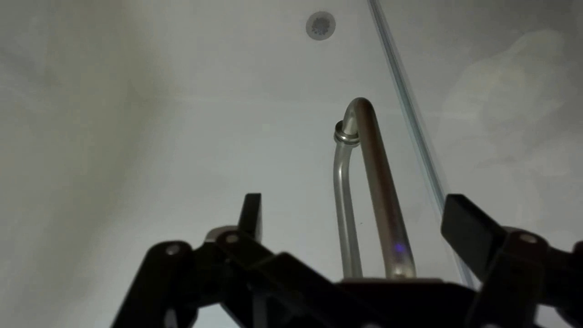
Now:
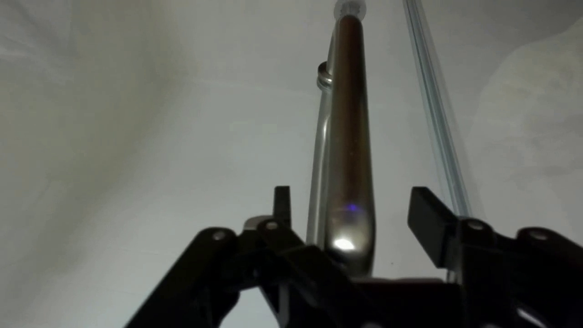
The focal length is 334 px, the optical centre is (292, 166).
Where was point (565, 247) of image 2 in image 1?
on the gripper
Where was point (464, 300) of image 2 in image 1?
on the gripper
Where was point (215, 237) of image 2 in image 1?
on the gripper
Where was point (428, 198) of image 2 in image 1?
on the gripper
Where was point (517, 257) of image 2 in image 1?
on the gripper
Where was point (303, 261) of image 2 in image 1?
on the gripper
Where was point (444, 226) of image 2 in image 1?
on the gripper
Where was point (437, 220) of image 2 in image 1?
on the gripper
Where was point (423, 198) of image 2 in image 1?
on the gripper
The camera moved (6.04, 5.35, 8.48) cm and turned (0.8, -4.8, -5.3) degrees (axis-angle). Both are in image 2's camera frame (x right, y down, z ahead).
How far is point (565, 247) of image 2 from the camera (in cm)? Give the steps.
Same point in image 1: it moves with the camera, so can't triangulate
Depth by eye ~ 11.0 cm
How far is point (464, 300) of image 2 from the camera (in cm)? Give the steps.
Same point in image 1: it moves with the camera, so can't triangulate
Depth by eye ~ 8.1 cm
